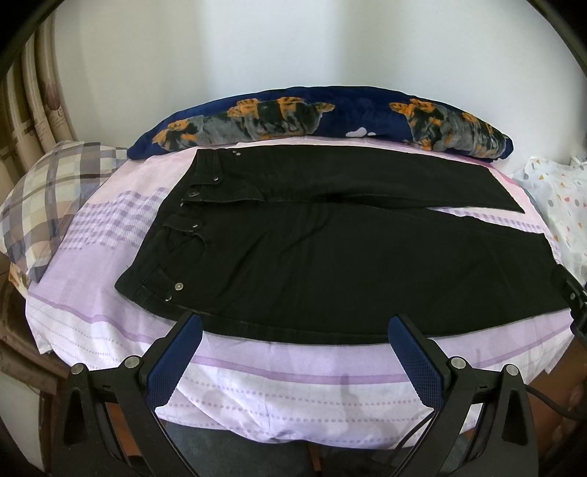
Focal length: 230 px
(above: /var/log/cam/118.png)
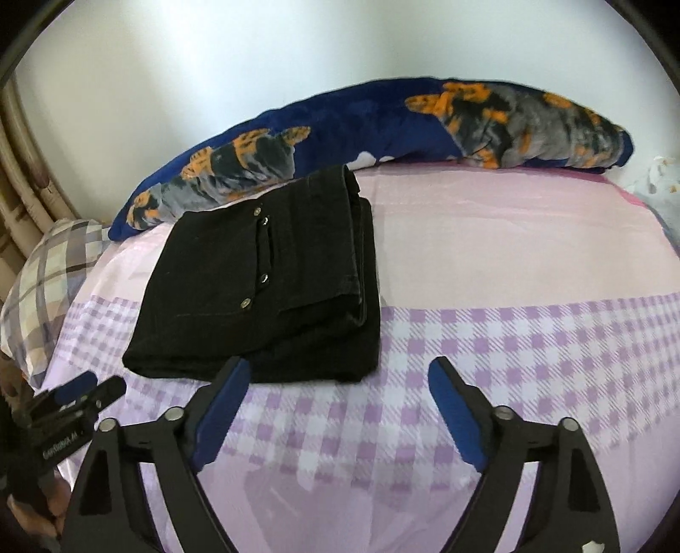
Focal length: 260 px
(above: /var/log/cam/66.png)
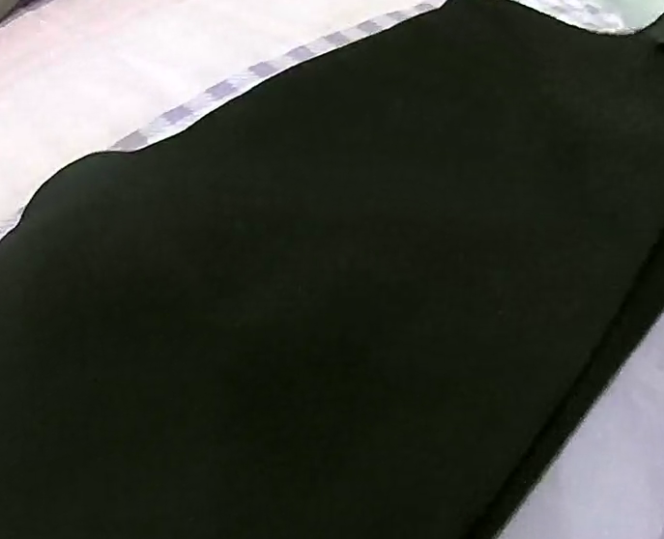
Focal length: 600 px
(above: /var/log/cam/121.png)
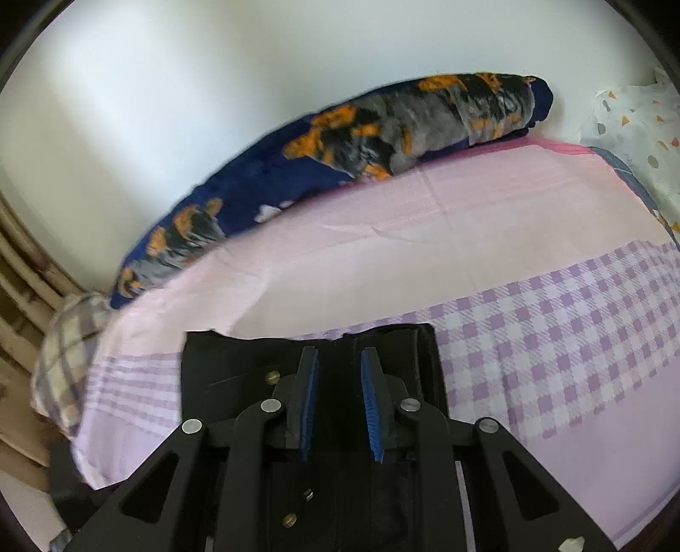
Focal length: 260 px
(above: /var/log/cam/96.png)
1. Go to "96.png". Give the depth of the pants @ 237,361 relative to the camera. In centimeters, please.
The depth is 20.5 centimetres.
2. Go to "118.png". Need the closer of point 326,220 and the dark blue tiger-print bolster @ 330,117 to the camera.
It's point 326,220.
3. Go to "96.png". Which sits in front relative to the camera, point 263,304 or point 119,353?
Point 263,304, by the look of it.
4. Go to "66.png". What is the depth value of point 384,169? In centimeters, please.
Roughly 34.6 centimetres from the viewpoint.
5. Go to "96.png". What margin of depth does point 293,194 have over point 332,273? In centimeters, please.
Estimated 8.5 centimetres.
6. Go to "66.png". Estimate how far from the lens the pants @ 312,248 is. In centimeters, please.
About 20.2 centimetres.
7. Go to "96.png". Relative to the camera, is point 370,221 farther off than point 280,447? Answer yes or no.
yes
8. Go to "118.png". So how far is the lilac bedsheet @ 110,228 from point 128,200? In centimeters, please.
Best guess: 7.9 centimetres.
